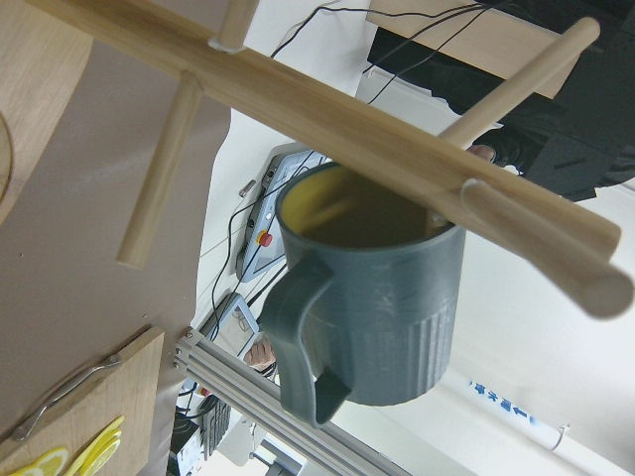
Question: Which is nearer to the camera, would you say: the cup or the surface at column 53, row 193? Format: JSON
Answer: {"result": "cup"}

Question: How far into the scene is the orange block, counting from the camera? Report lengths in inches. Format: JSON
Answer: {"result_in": null}

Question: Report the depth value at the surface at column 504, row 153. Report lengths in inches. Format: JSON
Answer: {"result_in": 51.6}

